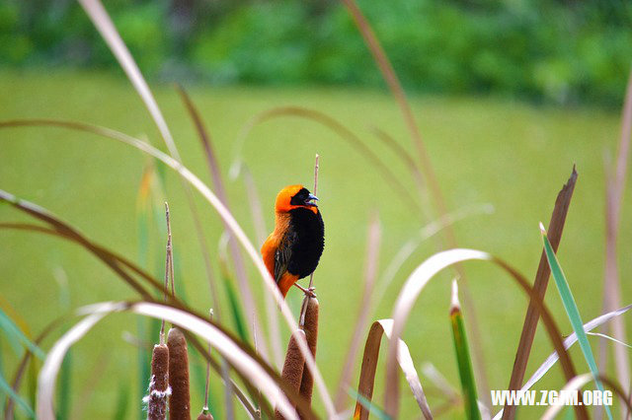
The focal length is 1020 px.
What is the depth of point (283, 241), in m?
0.984
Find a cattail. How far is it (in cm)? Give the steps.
Pixel: (311, 344)
Endpoints: (307, 403), (312, 298)
Size in pixels = √((312 − 307)² + (403 − 298)²) = 105 px
Physical size ≈ 9.7 cm
Depth = focal length × physical size / size in pixels = 1020 × 9.7 / 105 = 94.2 cm
